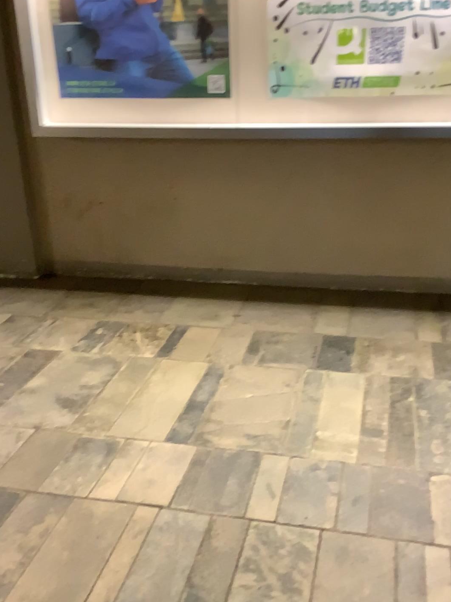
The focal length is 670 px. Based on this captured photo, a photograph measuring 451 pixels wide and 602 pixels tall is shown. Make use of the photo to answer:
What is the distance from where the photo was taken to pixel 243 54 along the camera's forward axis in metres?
3.02

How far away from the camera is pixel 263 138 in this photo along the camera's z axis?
3156 millimetres

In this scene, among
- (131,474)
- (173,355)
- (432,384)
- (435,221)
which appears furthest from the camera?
(435,221)

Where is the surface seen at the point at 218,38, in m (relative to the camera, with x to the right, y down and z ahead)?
(-0.03, -1.16, 3.03)

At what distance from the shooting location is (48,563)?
1604 millimetres

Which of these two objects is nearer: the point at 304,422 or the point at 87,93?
the point at 304,422

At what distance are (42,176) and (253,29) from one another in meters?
1.31

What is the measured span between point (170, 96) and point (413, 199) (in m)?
1.22

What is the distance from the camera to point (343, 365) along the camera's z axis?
257cm

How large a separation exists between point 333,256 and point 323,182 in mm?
362

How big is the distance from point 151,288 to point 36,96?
109 cm

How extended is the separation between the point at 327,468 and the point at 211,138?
1.82m

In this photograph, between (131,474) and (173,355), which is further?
(173,355)

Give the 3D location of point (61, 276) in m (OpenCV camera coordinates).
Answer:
(-0.89, -0.14, 3.65)

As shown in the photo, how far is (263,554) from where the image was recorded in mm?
1616

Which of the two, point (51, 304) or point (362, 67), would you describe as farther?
point (51, 304)

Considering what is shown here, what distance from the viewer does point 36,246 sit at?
143 inches

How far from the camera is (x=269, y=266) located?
3.40 m

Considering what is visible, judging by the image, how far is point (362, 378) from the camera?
97.1 inches

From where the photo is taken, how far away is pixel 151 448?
2057 mm

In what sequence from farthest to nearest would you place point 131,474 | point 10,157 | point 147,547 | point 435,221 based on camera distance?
point 10,157 → point 435,221 → point 131,474 → point 147,547

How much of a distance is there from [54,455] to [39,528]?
34 centimetres

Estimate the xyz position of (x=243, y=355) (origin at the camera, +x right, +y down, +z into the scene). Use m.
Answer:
(0.07, 0.22, 2.67)
